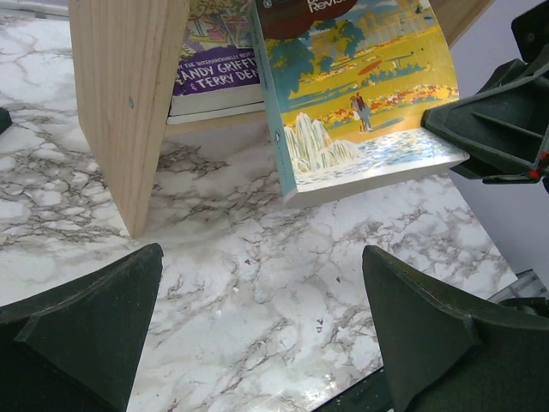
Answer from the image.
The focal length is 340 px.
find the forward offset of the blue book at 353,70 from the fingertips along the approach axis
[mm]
152 mm
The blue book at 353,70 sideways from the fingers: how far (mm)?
right 62 mm
